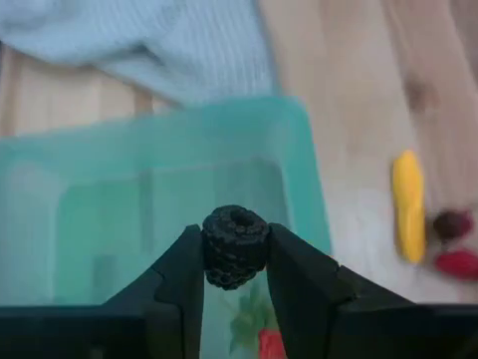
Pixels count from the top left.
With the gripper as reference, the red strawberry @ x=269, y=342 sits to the right.
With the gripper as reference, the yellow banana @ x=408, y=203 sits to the right.
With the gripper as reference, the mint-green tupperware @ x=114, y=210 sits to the left.
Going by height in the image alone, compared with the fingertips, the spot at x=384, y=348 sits lower.
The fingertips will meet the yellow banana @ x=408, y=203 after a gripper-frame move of 11.1 cm right, 2.3 cm down and 7.7 cm forward.
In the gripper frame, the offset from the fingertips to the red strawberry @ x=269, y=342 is 2.4 cm right, 8.2 cm down and 3.2 cm forward.
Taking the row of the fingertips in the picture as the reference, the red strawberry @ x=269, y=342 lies below it.
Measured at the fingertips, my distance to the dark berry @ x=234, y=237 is 1.6 cm.
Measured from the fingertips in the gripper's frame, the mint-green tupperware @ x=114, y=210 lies 7.4 cm left, 4.5 cm down and 11.3 cm forward.
